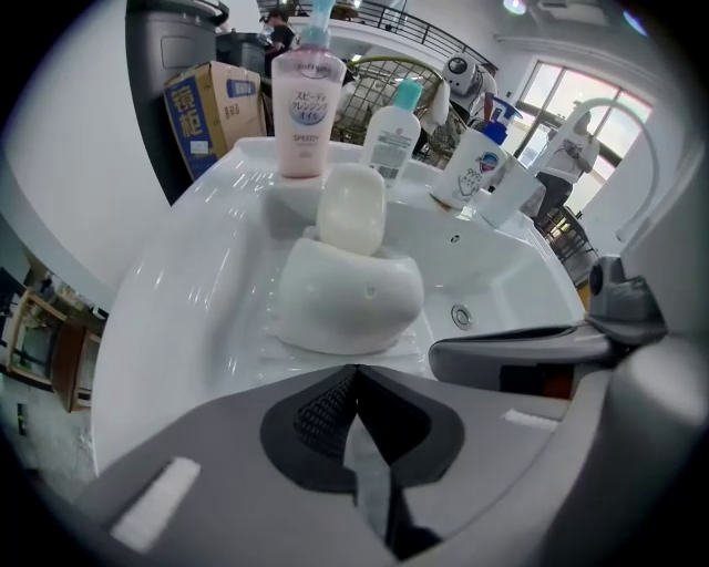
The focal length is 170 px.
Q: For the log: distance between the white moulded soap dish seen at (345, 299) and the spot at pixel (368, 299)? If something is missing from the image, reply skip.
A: 0.013 m
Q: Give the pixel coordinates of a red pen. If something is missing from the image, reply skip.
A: skip
